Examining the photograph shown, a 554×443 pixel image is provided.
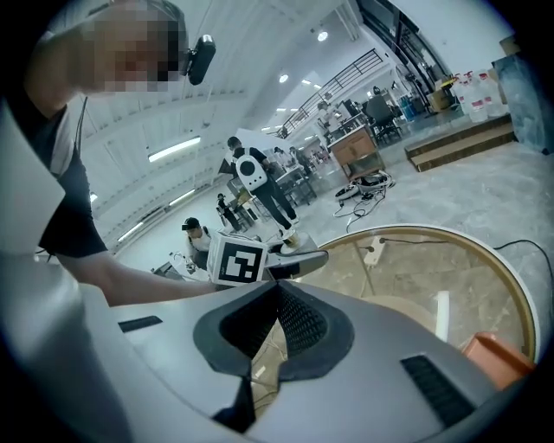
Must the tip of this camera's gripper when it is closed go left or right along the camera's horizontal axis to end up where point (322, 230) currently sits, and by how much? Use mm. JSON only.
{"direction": "right", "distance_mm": 530}

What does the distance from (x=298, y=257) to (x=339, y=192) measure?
1.996 m

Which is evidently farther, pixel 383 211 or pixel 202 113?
pixel 202 113

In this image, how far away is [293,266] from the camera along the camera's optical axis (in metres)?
0.196

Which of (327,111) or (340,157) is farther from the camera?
(327,111)

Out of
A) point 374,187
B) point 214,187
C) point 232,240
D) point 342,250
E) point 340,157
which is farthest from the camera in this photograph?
point 214,187

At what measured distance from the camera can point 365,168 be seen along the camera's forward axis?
192.4cm

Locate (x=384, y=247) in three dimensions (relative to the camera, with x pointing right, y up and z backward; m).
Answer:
(0.300, -0.084, -0.301)

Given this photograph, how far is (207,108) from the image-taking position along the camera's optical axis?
2.111 metres

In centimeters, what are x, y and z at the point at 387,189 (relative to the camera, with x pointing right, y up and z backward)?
(127.4, 31.4, -123.8)

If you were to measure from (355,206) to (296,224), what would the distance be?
986 mm

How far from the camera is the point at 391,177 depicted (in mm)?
1279

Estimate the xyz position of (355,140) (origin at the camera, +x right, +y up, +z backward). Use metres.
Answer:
(1.108, 1.089, -1.544)

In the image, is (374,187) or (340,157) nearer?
(374,187)

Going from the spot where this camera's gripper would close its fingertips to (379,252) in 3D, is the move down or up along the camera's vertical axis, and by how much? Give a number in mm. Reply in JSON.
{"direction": "down", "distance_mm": 48}

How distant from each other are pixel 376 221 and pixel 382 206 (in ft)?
0.781

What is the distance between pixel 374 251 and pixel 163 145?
380.4 cm

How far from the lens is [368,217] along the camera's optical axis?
3.622 ft

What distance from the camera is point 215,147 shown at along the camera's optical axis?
3.693 metres

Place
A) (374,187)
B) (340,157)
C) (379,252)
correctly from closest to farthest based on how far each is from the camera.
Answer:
(379,252) < (374,187) < (340,157)

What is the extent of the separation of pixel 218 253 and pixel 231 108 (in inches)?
148.20

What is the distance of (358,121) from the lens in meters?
2.082

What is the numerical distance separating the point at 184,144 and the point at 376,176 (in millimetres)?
3570

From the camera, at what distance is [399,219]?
811mm

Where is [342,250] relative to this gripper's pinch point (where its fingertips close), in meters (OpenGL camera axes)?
(0.216, -0.055, -0.282)

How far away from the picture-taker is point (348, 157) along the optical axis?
1747 millimetres

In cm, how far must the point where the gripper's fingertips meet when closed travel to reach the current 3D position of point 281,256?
10.4
